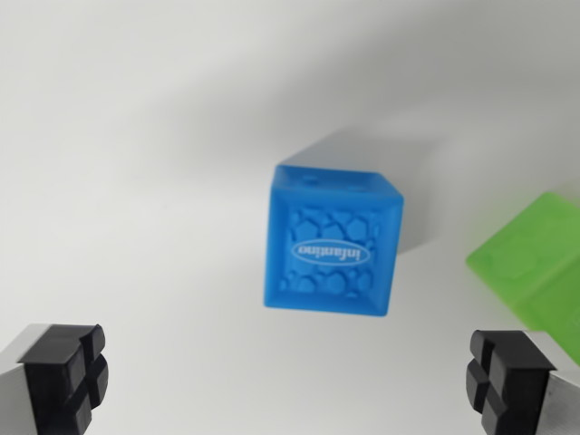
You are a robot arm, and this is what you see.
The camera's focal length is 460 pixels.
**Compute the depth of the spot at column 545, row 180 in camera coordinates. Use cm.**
~22.9 centimeters

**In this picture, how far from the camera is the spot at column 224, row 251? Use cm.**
~24.2 centimeters

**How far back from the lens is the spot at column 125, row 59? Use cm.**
~21.5 centimeters

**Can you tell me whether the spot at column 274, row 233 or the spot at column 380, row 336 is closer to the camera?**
the spot at column 274, row 233

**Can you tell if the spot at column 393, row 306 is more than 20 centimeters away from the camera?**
yes

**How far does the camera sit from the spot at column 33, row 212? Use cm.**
~23.7 centimeters

